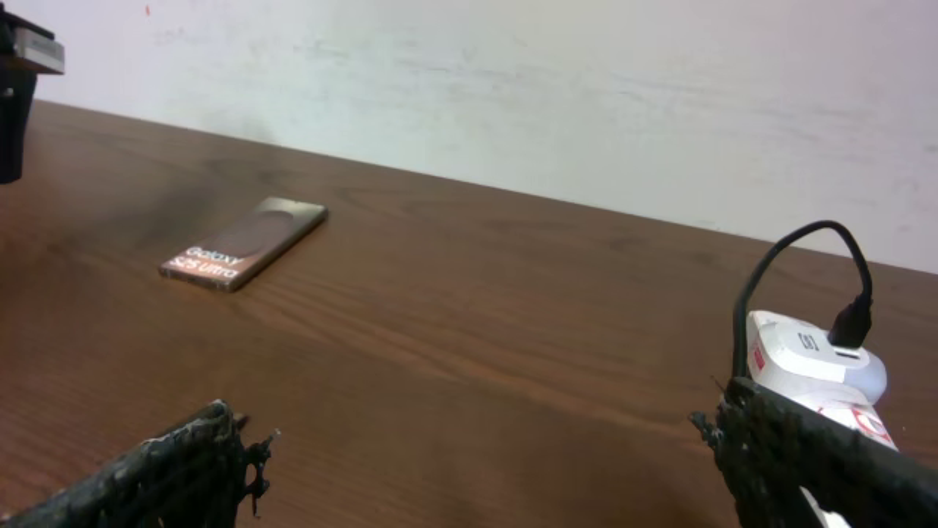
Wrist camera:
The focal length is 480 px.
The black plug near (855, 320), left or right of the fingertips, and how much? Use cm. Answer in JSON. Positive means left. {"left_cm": -24.1}
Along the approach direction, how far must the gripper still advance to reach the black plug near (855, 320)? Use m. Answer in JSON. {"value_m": 0.180}
